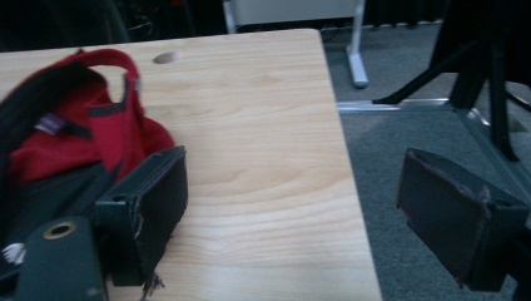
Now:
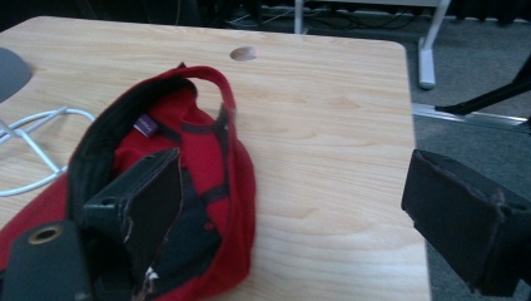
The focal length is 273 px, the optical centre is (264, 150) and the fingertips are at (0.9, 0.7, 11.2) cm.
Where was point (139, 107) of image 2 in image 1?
[39, 104]
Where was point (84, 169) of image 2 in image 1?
out of view
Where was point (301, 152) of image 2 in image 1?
[226, 125]
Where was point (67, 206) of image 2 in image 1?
out of view
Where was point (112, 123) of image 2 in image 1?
[5, 123]
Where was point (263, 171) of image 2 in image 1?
[189, 148]
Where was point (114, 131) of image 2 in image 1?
[10, 132]
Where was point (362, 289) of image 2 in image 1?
[297, 229]
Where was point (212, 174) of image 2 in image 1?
[121, 149]
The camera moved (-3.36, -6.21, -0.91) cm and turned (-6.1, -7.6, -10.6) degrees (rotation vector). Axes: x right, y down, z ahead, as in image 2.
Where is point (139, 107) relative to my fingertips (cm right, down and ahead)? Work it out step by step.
Same point in image 1: (39, 104)
Lens distortion: small
With the camera's turn undone = (39, 104) rotated by (6.1, 7.6, 10.6) degrees = (102, 44)
Parallax in y = 44 - 107 = -63 px
Pixels from centre = 44 - 150 = -106 px
Depth = (focal length * move down - pixels from centre * move ahead) / parallax = (273 * (-6.21) - (-106) * (-0.91)) / (-63) = (-1695.33 - 96.46) / (-63) = -1791.79 / (-63) = 28.4 cm
Right of the camera = (x - centre x) * depth / focal length = (139 - 264) * 28.4 / 273 = -13.0 cm
Down from the camera = (y - centre y) * depth / focal length = (107 - 150) * 28.4 / 273 = -4.5 cm
From the fingertips = (right, down, depth) - fingertips = (-13.0, -4.5, 28.4) - (0.9, 0.7, 11.2) = (-13.9, -5.2, 17.2) cm
Between the fingers? no
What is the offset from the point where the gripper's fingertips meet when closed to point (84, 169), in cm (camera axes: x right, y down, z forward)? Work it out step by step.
Same point in image 1: out of view, so can't triangulate
Depth by eye ~ 23.7 cm
Right of the camera ~ -15.8 cm
Down from the camera ~ 1.7 cm
From the fingertips = (right, down, depth) - fingertips = (-15.8, 1.7, 23.7) - (0.9, 0.7, 11.2) = (-16.7, 1.0, 12.5) cm
Between the fingers? no
